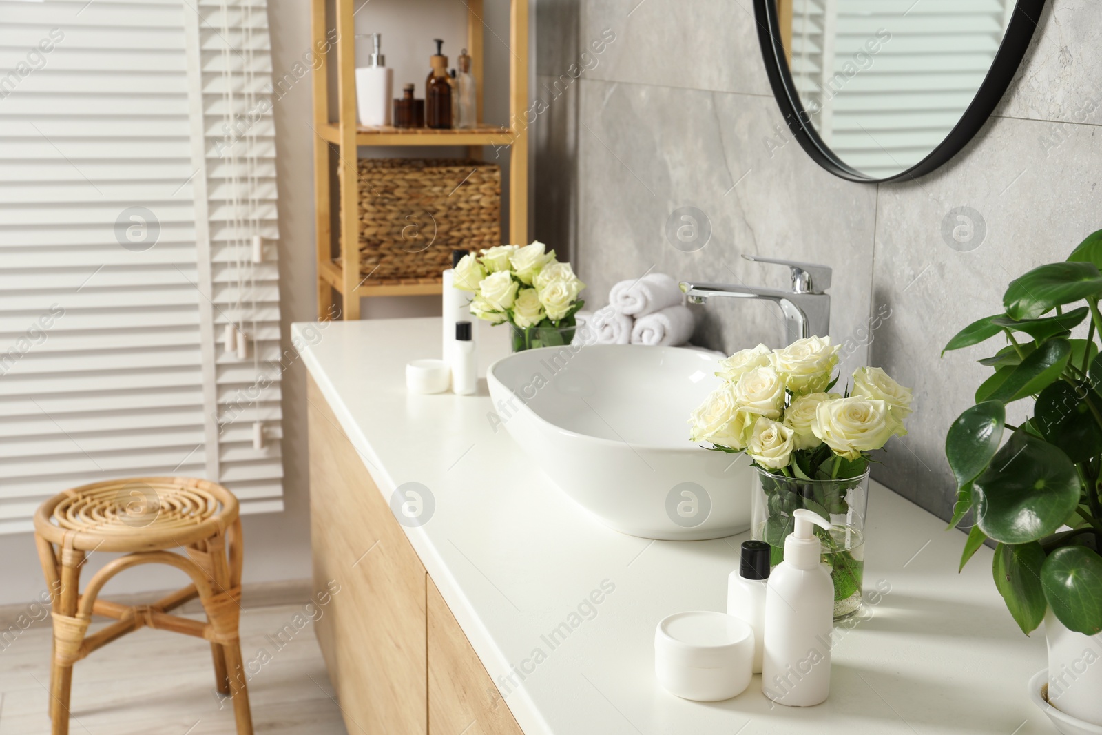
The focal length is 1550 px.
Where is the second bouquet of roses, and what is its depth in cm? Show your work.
Location: (523, 292)
Opposite edges: (462, 259), (576, 322)
Size in the image = sqrt((576 - 462)^2 + (322 - 259)^2) = 130 px
Real size ≈ 20.7 cm
Distance = focal length * real size / size in the image = 1550 * 20.7 / 130 = 246.8 cm
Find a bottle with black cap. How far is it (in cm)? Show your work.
Location: (751, 593)
Opposite edges: (749, 541), (754, 672)
Size in the image = sqrt((754 - 749)^2 + (672 - 541)^2) = 131 px
Real size ≈ 13.1 cm
Distance = focal length * real size / size in the image = 1550 * 13.1 / 131 = 155.0 cm
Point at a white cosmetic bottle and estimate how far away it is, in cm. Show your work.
Location: (799, 618)
Opposite edges: (793, 705), (806, 510)
Size in the image = sqrt((806 - 793)^2 + (705 - 510)^2) = 195 px
Real size ≈ 18.7 cm
Distance = focal length * real size / size in the image = 1550 * 18.7 / 195 = 148.6 cm
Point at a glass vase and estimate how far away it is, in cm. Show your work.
Location: (826, 506)
Opposite edges: (760, 468), (863, 575)
Size in the image = sqrt((863 - 760)^2 + (575 - 468)^2) = 149 px
Real size ≈ 15.9 cm
Distance = focal length * real size / size in the image = 1550 * 15.9 / 149 = 165.4 cm
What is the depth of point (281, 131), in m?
3.500
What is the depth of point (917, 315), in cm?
197.3
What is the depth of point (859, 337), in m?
2.107
